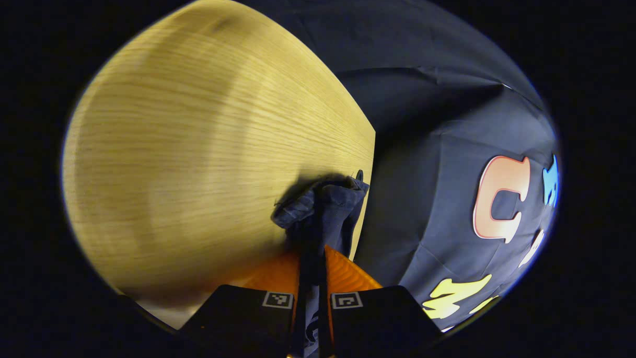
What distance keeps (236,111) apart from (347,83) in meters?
0.462

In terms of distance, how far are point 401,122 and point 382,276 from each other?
18.79 inches

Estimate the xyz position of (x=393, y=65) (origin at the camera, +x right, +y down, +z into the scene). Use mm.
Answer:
(204, -350, 317)

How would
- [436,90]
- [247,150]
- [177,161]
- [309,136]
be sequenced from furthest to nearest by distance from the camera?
[436,90] → [309,136] → [247,150] → [177,161]

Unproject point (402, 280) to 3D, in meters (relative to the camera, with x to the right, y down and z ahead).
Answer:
(0.240, 0.325, 0.346)

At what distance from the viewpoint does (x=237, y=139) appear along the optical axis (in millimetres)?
69

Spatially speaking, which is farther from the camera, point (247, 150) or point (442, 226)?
point (442, 226)

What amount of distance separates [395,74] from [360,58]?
107mm

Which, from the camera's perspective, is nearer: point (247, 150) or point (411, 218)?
point (247, 150)

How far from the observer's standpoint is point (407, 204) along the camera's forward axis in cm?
35.7

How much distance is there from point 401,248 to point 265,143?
42.8cm

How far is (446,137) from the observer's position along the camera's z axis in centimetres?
30.6

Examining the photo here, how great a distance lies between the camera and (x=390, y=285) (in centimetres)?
35.9

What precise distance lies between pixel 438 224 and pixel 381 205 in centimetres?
16.5

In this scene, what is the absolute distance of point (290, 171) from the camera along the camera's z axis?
0.110 m

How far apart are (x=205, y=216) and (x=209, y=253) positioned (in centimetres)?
2.3

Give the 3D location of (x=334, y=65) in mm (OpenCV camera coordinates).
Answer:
(48, -366, 367)

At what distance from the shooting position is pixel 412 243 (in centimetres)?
34.5

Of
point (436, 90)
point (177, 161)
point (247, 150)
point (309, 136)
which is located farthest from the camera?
point (436, 90)

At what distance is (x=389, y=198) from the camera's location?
0.381m

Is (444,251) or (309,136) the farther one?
(444,251)

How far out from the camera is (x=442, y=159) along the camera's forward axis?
31.4 cm

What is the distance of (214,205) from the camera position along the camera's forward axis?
0.209 feet
